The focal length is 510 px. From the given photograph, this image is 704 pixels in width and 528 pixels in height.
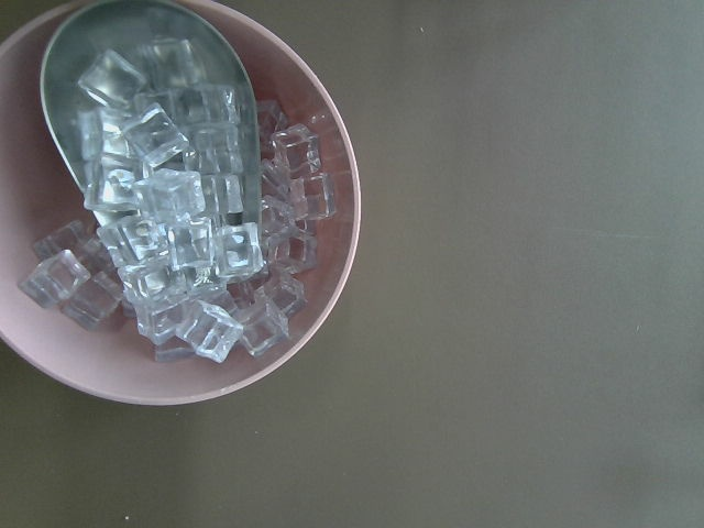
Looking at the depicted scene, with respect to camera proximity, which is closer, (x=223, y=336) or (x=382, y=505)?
(x=223, y=336)

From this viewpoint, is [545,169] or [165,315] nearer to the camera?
[165,315]

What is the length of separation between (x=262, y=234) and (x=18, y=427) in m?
0.228

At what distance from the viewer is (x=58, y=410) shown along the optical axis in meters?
0.348

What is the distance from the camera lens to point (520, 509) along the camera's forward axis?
380mm

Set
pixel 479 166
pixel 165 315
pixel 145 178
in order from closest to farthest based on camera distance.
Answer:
pixel 145 178, pixel 165 315, pixel 479 166

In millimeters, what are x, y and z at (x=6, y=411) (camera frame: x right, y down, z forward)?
(-237, 102, 346)

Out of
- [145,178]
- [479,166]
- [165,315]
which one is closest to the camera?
[145,178]

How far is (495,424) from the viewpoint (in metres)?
0.371

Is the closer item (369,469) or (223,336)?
(223,336)

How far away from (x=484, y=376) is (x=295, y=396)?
136mm

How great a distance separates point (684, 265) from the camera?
0.369 metres

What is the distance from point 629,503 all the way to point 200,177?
1.271 ft

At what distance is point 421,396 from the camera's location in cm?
36.5

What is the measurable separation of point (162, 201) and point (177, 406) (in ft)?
0.563

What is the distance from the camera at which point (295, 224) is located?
298 mm

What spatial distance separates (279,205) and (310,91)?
0.068 metres

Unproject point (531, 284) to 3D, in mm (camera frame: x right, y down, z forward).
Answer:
(127, 16, 362)

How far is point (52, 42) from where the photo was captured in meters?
0.220

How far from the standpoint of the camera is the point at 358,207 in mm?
253

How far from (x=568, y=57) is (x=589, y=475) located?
30.3 cm

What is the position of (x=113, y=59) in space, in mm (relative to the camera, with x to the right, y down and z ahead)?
(-112, -95, 238)

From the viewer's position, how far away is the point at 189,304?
0.270 meters
